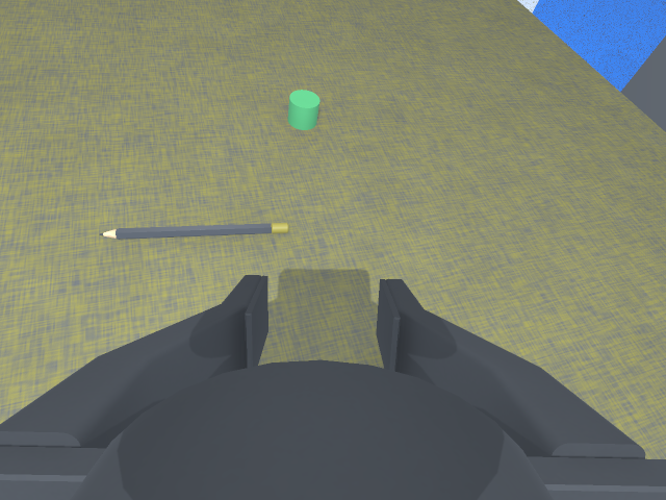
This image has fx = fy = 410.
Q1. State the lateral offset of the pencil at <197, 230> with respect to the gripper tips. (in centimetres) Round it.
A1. left 10 cm

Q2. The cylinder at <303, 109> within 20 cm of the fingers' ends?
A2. nope

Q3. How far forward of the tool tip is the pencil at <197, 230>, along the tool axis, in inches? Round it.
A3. roughly 8 in

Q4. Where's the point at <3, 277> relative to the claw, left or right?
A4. left

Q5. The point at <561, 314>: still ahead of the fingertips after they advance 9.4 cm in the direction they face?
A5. yep

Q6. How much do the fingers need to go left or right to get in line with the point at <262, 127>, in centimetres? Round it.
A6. left 7 cm

